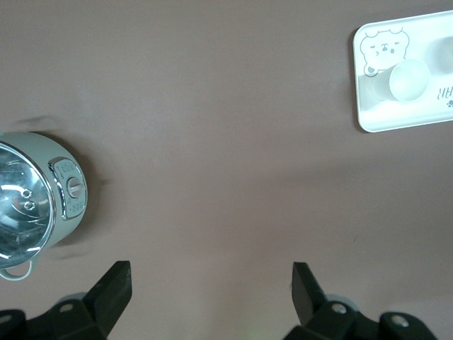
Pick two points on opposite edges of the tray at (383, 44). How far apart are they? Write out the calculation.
True span ≈ 22.3 cm
Opposite edges: (402, 18), (409, 126)
Span in pixels = √((409 - 402)² + (126 - 18)²) = 108 px
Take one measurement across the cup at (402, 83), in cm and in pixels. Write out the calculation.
True span ≈ 7.4 cm
Opposite edges: (393, 66), (411, 100)
Span in pixels = √((411 - 393)² + (100 - 66)²) = 38 px
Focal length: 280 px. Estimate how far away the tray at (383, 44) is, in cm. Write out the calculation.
Depth = focal length × true span / span in pixels = 280 × 22.3 / 108 = 57.8 cm
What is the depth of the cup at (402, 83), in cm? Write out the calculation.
Depth = focal length × true span / span in pixels = 280 × 7.4 / 38 = 54.5 cm
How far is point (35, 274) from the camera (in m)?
0.65
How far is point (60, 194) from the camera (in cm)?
49.1
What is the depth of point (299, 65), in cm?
57.3
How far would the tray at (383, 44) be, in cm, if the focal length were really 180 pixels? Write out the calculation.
Depth = focal length × true span / span in pixels = 180 × 22.3 / 108 = 37.2 cm
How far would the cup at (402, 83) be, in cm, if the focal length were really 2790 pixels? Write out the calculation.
Depth = focal length × true span / span in pixels = 2790 × 7.4 / 38 = 543.3 cm
